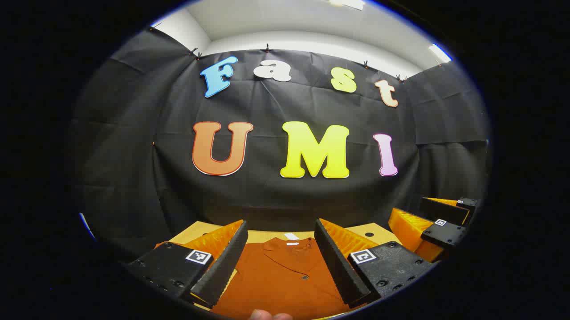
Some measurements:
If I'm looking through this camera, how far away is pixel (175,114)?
47.5cm.
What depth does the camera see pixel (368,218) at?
59.9cm.
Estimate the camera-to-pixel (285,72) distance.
51.8cm.
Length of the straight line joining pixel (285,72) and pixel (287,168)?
48.5cm.
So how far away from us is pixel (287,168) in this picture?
53.7cm.
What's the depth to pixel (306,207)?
56.3cm.
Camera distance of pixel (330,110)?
54.8cm.
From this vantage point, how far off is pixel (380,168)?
58.1cm.
